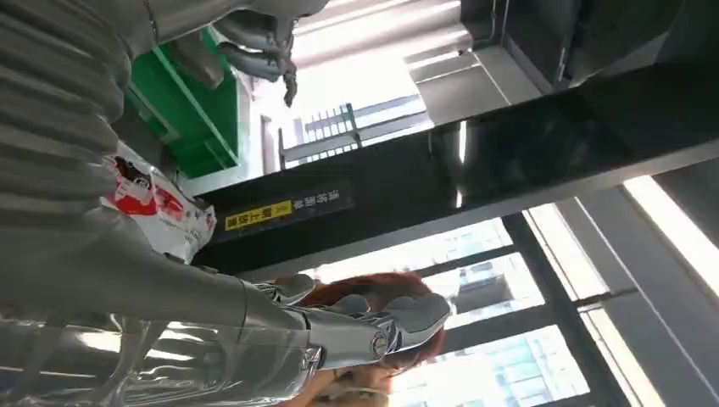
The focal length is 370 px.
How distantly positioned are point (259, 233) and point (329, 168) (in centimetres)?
12.8

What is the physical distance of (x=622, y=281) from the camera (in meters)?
2.185

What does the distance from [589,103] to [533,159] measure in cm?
11.0

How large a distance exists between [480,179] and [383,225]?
0.129 m

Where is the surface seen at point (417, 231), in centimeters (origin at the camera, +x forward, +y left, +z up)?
(44.0, -6.9, -3.1)

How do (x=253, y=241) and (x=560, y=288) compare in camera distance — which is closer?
(x=253, y=241)

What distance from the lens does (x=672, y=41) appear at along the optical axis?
1.420 feet

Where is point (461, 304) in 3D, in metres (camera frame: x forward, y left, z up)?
(2.537, -0.704, -0.683)

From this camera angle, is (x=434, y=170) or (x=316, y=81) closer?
(x=434, y=170)

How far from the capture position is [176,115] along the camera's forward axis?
0.612 metres

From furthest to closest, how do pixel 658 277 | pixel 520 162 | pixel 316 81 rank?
pixel 316 81, pixel 658 277, pixel 520 162

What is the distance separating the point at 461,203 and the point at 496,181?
5.0 cm

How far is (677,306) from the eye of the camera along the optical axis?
6.461 feet

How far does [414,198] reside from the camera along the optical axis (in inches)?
17.68

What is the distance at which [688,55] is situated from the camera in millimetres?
421

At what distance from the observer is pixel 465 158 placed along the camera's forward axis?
46.2 centimetres

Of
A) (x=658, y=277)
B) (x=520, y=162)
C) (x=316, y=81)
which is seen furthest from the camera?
(x=316, y=81)

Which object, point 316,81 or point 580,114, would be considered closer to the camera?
point 580,114

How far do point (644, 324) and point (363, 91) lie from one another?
2620 mm

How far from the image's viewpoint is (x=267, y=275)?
45.0 centimetres

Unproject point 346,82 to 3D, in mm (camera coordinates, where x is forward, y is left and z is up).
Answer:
(3280, 121, 1106)

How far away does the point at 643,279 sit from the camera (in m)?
2.078

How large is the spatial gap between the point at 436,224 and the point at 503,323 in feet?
7.398
